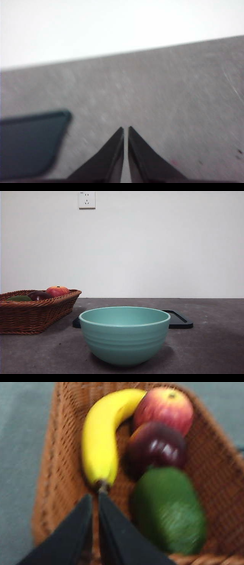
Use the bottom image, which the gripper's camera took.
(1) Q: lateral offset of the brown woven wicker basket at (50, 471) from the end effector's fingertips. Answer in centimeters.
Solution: 4cm left
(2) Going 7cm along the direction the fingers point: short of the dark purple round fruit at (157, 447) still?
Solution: Yes
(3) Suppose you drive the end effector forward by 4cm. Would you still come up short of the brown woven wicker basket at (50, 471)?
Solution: Yes
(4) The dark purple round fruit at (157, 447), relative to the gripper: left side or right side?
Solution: Right
